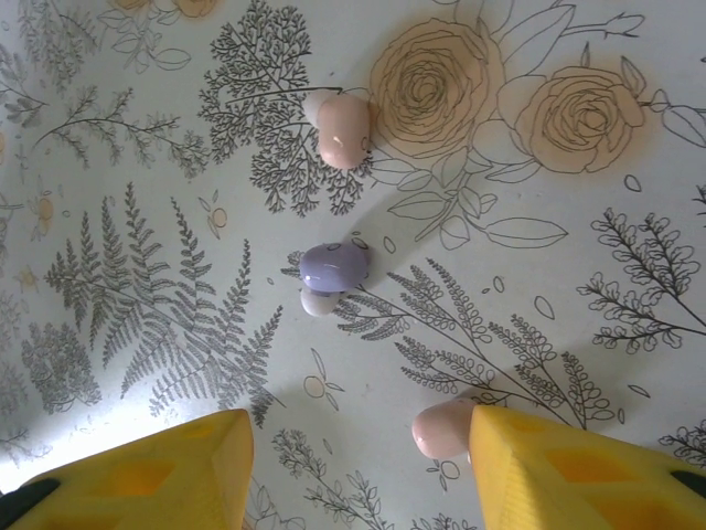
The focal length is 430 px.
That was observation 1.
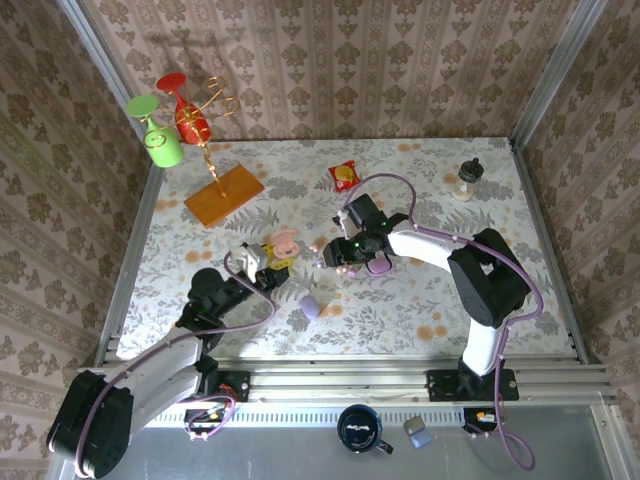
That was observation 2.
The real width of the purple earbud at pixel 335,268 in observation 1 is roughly 19mm.
